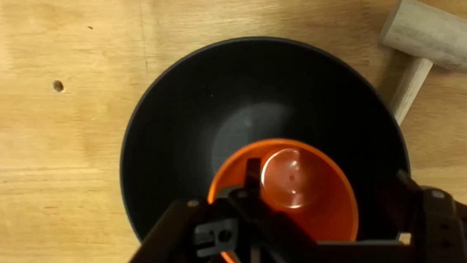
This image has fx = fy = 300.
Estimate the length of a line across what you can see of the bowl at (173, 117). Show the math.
True size ~ 15.5 cm
Edges: (120, 153), (380, 101)
Size in the image = sqrt((380 - 120)**2 + (153 - 101)**2) = 265 px
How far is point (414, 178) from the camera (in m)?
0.230
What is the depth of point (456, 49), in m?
0.182
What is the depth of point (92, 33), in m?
0.240
